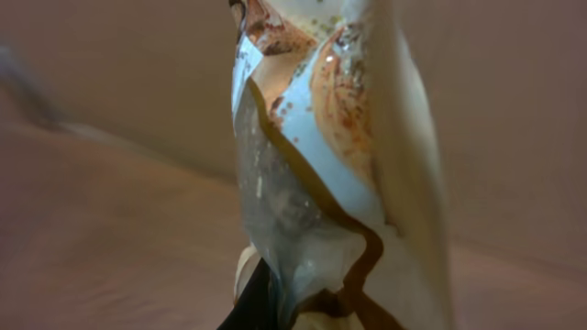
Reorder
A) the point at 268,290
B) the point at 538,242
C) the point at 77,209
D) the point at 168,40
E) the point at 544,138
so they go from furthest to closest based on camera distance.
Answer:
the point at 77,209
the point at 538,242
the point at 168,40
the point at 544,138
the point at 268,290

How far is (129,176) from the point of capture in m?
0.60

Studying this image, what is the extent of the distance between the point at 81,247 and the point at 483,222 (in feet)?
2.16

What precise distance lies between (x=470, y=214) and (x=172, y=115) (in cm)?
51.6

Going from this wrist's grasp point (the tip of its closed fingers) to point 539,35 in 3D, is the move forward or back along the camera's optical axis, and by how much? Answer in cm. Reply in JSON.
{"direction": "forward", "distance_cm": 16.4}

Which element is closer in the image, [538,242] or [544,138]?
[544,138]

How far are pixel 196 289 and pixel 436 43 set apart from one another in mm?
454

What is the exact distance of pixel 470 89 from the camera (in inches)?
12.30

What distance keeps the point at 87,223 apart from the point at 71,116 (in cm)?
28.7

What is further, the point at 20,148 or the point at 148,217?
the point at 20,148

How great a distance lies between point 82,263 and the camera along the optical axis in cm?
48.4

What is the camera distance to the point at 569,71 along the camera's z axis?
0.891 ft

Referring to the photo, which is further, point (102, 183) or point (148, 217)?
point (102, 183)

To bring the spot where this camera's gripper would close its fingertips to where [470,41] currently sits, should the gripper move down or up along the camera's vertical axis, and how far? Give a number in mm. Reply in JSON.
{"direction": "up", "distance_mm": 151}

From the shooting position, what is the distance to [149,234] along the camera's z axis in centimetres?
51.7

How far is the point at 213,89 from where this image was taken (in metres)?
0.45

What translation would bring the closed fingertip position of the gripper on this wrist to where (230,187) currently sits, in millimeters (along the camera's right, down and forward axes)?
(-117, 11, 485)

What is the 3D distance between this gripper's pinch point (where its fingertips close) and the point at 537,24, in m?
0.31

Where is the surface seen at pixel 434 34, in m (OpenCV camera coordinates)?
(0.139, -0.125, 0.285)

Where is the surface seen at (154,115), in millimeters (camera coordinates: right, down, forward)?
(-251, -90, 546)

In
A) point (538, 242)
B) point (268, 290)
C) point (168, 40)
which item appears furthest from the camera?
point (538, 242)

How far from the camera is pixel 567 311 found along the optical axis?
424mm

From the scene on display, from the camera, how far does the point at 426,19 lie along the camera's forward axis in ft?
0.91

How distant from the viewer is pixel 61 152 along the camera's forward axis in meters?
0.65

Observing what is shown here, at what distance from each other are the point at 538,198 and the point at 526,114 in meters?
0.14

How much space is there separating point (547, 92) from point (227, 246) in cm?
46.6

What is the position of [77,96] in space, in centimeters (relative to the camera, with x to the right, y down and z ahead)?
(-43.0, -13.5, 59.5)
